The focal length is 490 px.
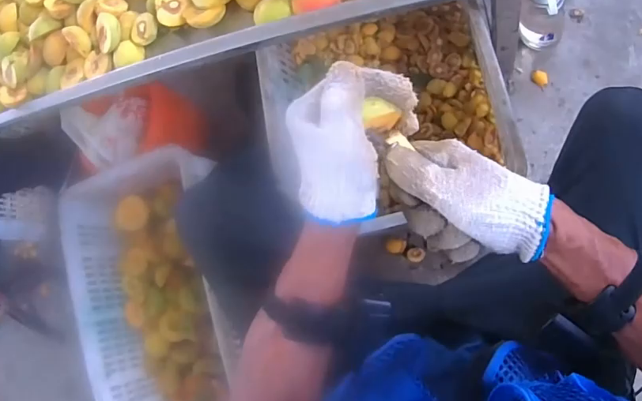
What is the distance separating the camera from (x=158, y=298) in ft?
3.138

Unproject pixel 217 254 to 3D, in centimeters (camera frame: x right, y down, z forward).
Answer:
(-12.0, 6.4, 55.7)

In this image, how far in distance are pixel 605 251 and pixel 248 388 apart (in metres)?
0.303

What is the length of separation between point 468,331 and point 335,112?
280mm

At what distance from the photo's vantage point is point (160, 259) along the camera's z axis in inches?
37.32

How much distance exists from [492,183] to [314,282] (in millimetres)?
157

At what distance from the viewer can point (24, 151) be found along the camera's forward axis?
1196 mm

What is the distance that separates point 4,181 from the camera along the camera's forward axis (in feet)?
3.687

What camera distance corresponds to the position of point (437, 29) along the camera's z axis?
0.771 m

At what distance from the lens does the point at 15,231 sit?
119.5 centimetres

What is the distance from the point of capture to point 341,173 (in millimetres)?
349

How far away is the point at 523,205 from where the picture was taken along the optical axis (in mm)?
336

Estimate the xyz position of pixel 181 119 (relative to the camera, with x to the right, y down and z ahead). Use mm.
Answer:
(-275, -154, 920)

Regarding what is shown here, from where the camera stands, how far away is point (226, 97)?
1.032 meters

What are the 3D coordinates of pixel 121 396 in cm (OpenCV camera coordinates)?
(-41.3, 41.9, 89.7)
